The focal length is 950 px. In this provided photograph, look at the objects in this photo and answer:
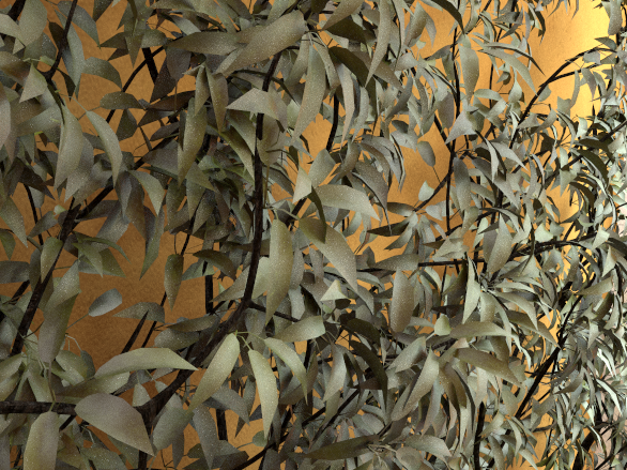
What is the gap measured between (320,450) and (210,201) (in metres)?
0.32

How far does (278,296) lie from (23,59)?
346 mm

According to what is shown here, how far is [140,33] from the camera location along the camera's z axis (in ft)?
3.29

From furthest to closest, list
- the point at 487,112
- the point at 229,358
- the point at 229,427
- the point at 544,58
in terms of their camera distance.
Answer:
the point at 544,58 → the point at 487,112 → the point at 229,427 → the point at 229,358

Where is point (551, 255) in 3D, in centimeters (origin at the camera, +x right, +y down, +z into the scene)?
(36, 3, 142)

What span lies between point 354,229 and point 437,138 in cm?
57

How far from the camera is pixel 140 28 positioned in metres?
1.01

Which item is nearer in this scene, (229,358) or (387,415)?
(229,358)

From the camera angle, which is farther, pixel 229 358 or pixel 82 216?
pixel 82 216

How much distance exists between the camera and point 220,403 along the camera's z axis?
111cm

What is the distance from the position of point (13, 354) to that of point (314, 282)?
1.13ft

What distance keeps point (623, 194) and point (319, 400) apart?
1383 millimetres

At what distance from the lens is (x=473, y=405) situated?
1015mm

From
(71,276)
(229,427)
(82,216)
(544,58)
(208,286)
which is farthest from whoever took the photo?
(544,58)

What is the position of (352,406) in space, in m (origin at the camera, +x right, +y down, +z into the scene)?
(0.05, 0.21, 1.18)

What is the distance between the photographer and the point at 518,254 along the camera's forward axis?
56.4 inches

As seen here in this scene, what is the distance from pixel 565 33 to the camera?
2.38 meters

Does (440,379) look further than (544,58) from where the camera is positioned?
No

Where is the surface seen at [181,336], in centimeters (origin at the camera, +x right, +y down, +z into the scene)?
(-15, 11, 106)

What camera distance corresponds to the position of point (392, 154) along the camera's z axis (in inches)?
43.9

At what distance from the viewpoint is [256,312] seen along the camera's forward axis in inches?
43.9

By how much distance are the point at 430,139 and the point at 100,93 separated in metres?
0.84

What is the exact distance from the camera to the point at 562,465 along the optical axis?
6.79 feet
